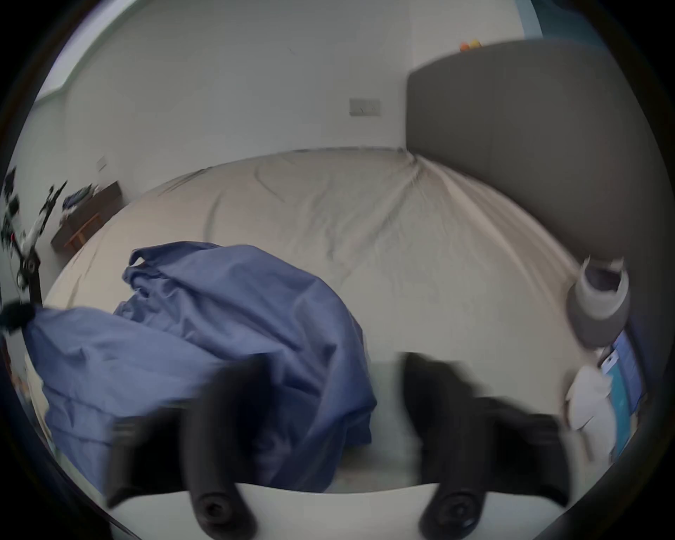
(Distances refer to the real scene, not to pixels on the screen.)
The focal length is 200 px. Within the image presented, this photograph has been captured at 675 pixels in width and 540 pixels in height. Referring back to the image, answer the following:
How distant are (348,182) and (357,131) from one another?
73.5 centimetres

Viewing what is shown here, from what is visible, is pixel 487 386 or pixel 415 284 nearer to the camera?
pixel 487 386

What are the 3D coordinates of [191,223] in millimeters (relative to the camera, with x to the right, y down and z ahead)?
(-338, -109, 374)

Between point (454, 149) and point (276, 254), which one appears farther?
point (454, 149)

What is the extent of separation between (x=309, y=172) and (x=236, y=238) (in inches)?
15.14

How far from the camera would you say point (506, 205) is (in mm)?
360

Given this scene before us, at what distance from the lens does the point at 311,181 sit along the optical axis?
1.640 ft

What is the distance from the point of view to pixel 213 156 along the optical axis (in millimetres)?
941

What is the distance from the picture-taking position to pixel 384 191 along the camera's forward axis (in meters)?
0.419

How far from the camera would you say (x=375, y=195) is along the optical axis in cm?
40.1

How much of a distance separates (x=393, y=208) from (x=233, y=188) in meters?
0.486

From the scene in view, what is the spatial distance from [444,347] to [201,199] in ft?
2.258

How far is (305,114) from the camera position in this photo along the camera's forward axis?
0.862 m

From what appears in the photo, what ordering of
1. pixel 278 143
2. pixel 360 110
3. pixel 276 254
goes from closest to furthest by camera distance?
pixel 276 254 < pixel 360 110 < pixel 278 143

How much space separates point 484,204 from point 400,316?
0.397 m

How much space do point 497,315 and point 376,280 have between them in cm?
14.0

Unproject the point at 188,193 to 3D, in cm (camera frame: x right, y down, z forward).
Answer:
(-57.3, -29.8, 59.4)

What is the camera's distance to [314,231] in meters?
0.297

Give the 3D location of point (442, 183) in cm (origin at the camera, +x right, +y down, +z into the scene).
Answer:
(29.5, -24.6, 48.0)

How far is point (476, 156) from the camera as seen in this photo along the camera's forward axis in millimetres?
445

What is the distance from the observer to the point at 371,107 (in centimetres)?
84.6

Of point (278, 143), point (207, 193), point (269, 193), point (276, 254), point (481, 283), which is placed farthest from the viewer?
point (278, 143)

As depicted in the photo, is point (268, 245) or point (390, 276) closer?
point (390, 276)
